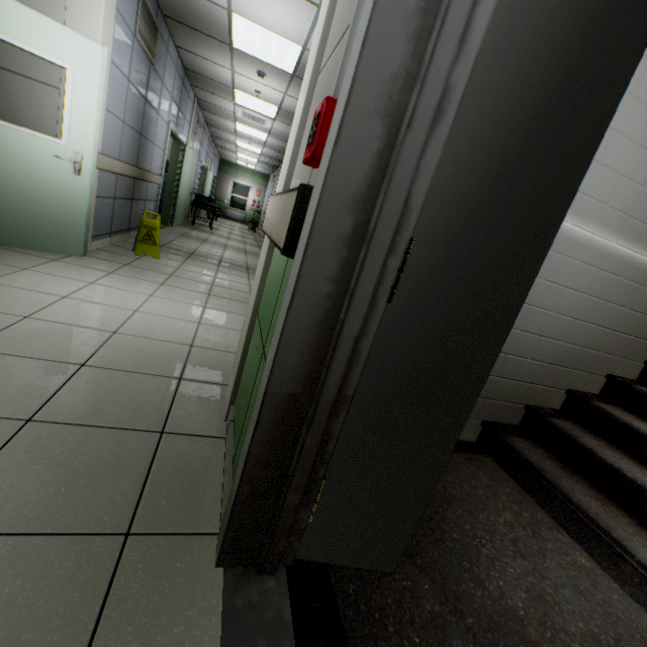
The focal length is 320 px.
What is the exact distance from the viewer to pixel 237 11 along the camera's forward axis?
13.3ft

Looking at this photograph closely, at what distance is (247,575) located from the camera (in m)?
1.01

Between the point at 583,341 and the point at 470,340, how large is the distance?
1893 millimetres

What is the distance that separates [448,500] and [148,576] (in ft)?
4.35

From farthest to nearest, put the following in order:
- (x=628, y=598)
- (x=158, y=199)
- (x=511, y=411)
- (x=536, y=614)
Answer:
(x=158, y=199)
(x=511, y=411)
(x=628, y=598)
(x=536, y=614)

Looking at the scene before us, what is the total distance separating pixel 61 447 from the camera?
1243 millimetres

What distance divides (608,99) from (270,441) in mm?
1177

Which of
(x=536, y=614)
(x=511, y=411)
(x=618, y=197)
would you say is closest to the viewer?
(x=536, y=614)

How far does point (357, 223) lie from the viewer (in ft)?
2.46

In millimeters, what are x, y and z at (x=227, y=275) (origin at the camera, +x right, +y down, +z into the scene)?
(-1486, -747, 5031)

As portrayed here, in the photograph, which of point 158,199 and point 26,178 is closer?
point 26,178

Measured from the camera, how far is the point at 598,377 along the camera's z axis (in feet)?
7.79

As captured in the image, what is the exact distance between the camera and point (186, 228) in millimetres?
9219

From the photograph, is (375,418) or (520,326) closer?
(375,418)

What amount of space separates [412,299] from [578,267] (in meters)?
1.77

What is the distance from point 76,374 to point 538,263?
81.5 inches

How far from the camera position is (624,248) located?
202 centimetres

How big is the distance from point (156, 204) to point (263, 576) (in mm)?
7413

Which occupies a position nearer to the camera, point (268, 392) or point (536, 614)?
point (268, 392)

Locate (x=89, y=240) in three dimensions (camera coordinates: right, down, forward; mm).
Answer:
(-2815, -1003, 3891)

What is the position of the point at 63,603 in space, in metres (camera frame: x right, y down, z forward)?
(-0.66, 0.71, 0.82)

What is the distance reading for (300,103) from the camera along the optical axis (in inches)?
55.0

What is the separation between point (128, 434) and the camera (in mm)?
1405
